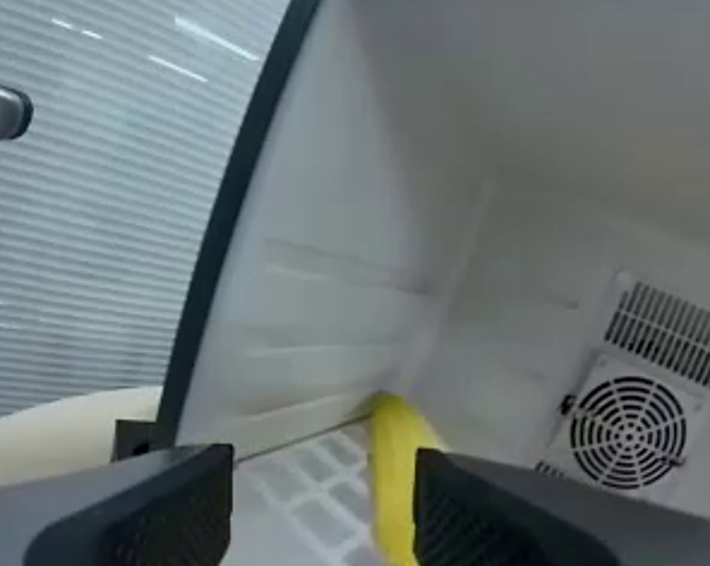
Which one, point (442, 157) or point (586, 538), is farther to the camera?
point (442, 157)

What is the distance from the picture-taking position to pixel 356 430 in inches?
10.43

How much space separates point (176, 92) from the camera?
1.852ft

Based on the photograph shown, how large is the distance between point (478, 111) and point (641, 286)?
6.82 inches

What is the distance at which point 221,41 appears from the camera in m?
0.58

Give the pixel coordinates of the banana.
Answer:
(399, 476)

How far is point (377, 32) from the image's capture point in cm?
13.0

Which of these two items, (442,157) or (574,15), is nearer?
(574,15)

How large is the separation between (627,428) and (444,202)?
0.657 ft

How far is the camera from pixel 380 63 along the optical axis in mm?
143

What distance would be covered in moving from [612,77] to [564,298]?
7.24 inches

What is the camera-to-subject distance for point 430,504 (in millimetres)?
86

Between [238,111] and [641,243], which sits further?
[238,111]

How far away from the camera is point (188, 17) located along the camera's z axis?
522mm

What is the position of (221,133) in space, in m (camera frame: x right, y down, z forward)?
(-0.256, -0.292, 0.643)

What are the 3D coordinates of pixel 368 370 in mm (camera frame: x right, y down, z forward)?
(10, 63, 256)

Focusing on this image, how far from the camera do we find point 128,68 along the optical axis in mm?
499

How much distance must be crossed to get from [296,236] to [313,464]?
0.14 meters
